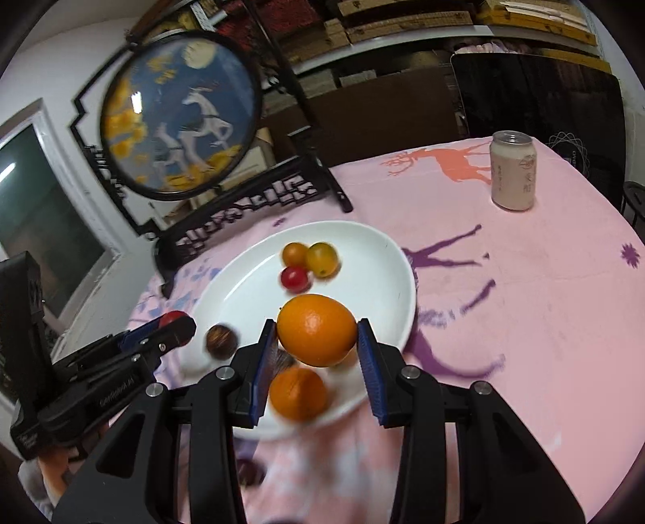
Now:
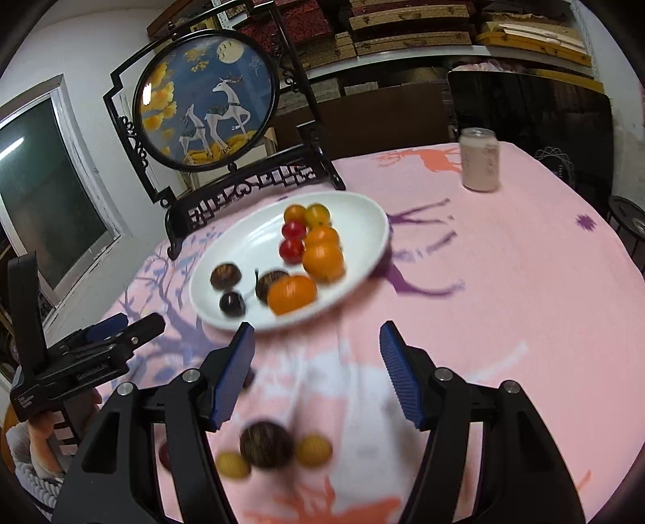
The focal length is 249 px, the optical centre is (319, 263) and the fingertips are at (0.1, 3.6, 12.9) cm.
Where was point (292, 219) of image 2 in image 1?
[291, 264]
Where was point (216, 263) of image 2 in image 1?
[209, 320]
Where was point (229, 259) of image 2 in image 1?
[223, 317]
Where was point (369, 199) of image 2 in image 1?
[381, 234]
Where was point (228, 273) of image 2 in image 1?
[223, 340]
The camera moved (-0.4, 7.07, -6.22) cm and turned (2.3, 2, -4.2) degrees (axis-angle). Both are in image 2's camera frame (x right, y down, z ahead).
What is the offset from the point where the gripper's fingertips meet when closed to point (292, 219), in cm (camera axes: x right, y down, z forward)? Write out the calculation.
In image 1: (291, 264)
Lens distortion: small
Without the rotation = (291, 264) rotated by (-2.3, -2, 4.2) degrees = (282, 272)
Disparity in y = 272 - 219 = 53 px
Pixels from centre = 272 - 263 = 9 px
Depth = (focal length × move down - pixels from centre × move ahead) / disparity = (249 × 7.07 - 9 × (-6.22)) / 53 = (1760.43 - (-55.98)) / 53 = 1816.41 / 53 = 34.3 cm
Right of the camera = (x - centre x) × depth / focal length = (292 - 319) × 34.3 / 249 = -3.7 cm
Down from the camera = (y - centre y) × depth / focal length = (219 - 263) × 34.3 / 249 = -6.1 cm
Offset = (right, down, depth) - fingertips = (-3.7, -6.1, 34.3) - (0.1, 3.6, 12.9) = (-3.8, -9.7, 21.4) cm
Between the fingers? no
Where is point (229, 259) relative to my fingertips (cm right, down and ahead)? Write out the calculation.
In image 1: (223, 317)
Lens distortion: small
Without the rotation = (223, 317) rotated by (-2.3, -2, 4.2) degrees = (208, 321)
Disparity in y = 321 - 259 = 62 px
Pixels from centre = 321 - 263 = 58 px
Depth = (focal length × move down - pixels from centre × move ahead) / disparity = (249 × 7.07 - 58 × (-6.22)) / 62 = (1760.43 - (-360.76)) / 62 = 2121.19 / 62 = 34.2 cm
Right of the camera ≈ -12.9 cm
Down from the camera ≈ -0.5 cm
Offset = (right, down, depth) - fingertips = (-12.9, -0.5, 34.2) - (0.1, 3.6, 12.9) = (-13.0, -4.1, 21.3) cm
Between the fingers? no
